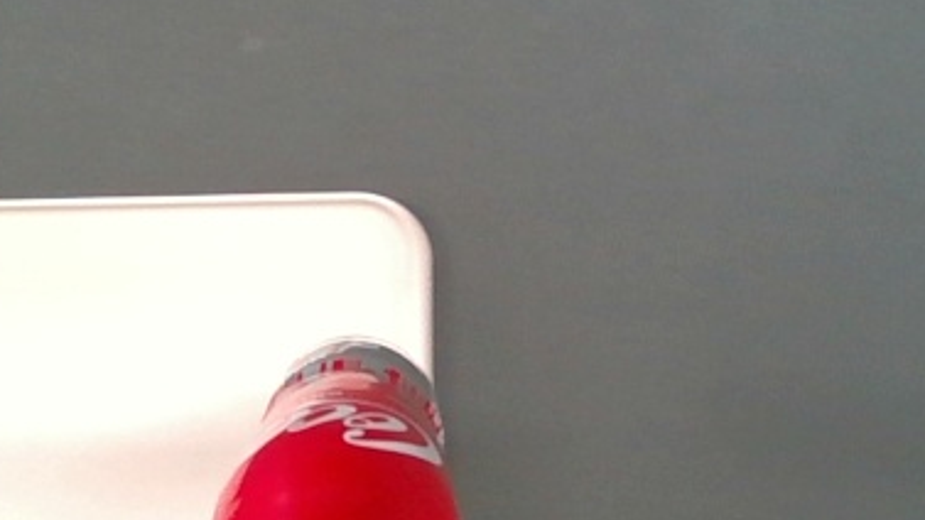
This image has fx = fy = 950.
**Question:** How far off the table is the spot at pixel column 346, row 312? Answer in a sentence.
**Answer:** Relative to the table, the height of the spot at pixel column 346, row 312 is 0.0 cm.

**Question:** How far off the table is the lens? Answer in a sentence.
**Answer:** The camera is 51.0 cm above the table.

